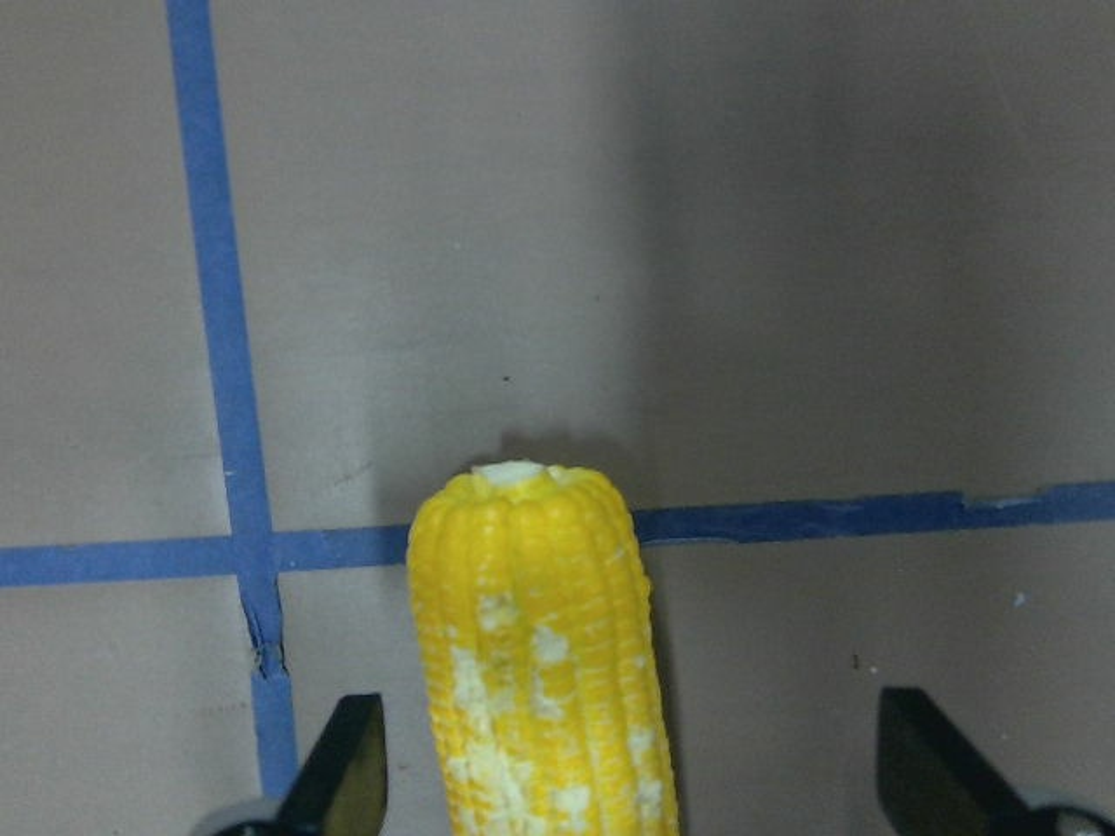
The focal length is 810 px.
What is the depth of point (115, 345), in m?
0.195
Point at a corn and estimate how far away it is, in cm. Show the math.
Position in the image: (525, 566)
Edges: (424, 668), (651, 640)
Size in pixels = √((651 - 424)² + (668 - 640)²) = 229 px
True size ≈ 4.7 cm
Depth = focal length · true size / size in pixels = 810 · 4.7 / 229 = 16.6 cm
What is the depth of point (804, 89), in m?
0.189
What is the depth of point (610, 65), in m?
0.188
